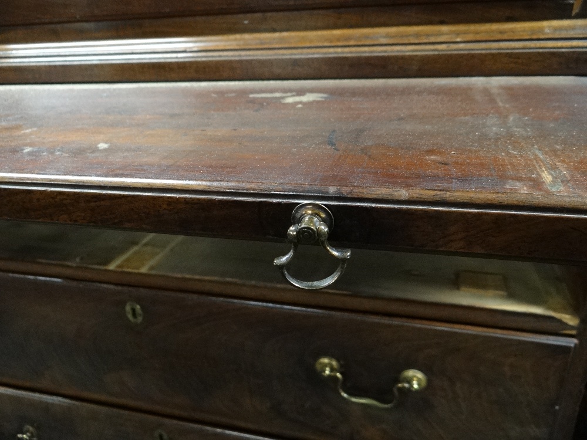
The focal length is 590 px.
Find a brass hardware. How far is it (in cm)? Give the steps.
Location: (402, 383)
Edges: (316, 369), (422, 389)
Apparent size = sqrt((422 - 316)^2 + (389 - 369)^2) = 108 px
Real size ≈ 11.0 cm
Depth = focal length * real size / apparent size = 590 * 11.0 / 108 = 60.1 cm
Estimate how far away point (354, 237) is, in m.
0.52
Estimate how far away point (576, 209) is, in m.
0.48
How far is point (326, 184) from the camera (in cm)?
51.9
